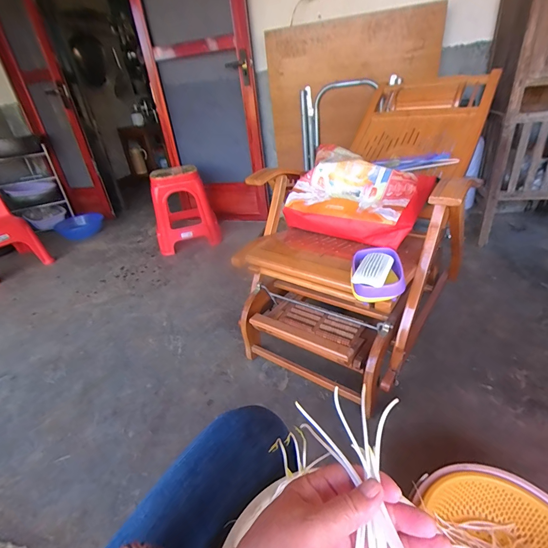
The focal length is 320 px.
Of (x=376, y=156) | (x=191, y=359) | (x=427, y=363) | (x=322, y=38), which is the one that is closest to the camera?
(x=427, y=363)

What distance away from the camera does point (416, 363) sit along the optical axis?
3.383 ft

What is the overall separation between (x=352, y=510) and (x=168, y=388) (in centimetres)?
98.8

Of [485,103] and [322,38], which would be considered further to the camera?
[322,38]

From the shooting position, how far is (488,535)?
571 millimetres

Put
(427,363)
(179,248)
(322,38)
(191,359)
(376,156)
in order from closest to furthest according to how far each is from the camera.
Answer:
(427,363) < (191,359) < (376,156) < (322,38) < (179,248)

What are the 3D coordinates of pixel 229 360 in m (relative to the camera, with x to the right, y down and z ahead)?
(-0.160, 0.312, 1.146)

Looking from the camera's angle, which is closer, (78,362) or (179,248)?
(78,362)

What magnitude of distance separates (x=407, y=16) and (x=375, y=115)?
522mm

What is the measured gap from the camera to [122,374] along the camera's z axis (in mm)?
1241

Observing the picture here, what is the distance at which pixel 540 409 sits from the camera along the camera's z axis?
87.8 centimetres

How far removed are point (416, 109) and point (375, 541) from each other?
1508 millimetres

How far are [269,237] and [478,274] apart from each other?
1.00 meters

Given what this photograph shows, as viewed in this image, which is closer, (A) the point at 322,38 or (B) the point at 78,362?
(B) the point at 78,362

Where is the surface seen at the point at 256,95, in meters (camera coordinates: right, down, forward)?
(-0.101, -1.052, 1.865)

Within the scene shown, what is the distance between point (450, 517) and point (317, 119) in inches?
71.49

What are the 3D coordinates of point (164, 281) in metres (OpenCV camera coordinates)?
(-0.633, 0.043, 1.823)

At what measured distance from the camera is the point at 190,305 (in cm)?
149.5

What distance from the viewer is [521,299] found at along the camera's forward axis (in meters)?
1.27

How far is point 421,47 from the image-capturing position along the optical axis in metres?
1.54

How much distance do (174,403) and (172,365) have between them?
0.17 metres

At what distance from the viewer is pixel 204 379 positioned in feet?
3.59

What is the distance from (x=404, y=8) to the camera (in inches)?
57.15
